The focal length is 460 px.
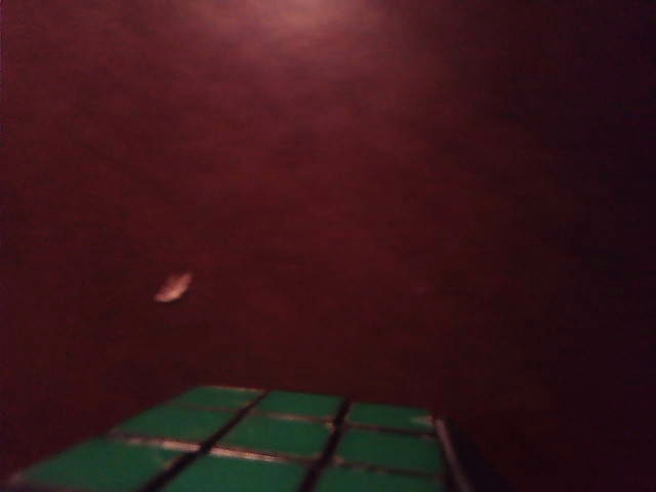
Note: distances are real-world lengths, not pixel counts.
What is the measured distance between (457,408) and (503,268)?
0.03 meters

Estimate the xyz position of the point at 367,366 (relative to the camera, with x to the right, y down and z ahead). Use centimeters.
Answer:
(0.8, 2.8, 10.8)

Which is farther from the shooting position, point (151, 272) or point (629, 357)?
point (151, 272)

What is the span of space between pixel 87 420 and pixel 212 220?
62 millimetres

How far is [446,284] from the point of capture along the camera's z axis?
10.6 centimetres

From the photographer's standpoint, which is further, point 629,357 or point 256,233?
point 256,233

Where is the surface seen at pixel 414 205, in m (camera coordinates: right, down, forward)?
(0.019, -0.009, 0.109)

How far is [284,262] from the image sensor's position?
0.378ft

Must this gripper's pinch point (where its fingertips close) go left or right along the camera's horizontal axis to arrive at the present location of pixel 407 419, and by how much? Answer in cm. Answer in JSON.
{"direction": "right", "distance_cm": 2.4}

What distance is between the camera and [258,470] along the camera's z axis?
0.211 feet

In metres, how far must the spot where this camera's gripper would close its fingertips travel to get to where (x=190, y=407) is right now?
0.02

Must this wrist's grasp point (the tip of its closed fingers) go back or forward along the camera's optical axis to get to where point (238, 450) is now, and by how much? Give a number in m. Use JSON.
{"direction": "back", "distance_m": 0.024}

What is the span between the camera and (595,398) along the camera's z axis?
9.8 cm

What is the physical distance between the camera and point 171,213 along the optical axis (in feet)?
0.40

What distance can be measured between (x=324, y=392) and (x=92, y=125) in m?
0.10

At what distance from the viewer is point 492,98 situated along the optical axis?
0.11 m

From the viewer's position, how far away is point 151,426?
83 mm

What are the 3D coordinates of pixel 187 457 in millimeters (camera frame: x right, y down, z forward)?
(-21, 31, 69)

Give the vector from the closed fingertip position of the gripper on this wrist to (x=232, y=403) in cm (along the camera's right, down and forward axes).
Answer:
(-1.3, -0.3, 0.5)

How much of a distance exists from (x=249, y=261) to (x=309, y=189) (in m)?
0.02

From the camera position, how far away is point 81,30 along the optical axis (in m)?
0.13

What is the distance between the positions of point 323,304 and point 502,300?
0.04m

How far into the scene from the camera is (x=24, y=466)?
126 mm

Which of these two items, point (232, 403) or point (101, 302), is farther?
point (101, 302)

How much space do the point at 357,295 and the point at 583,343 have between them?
4.9 centimetres
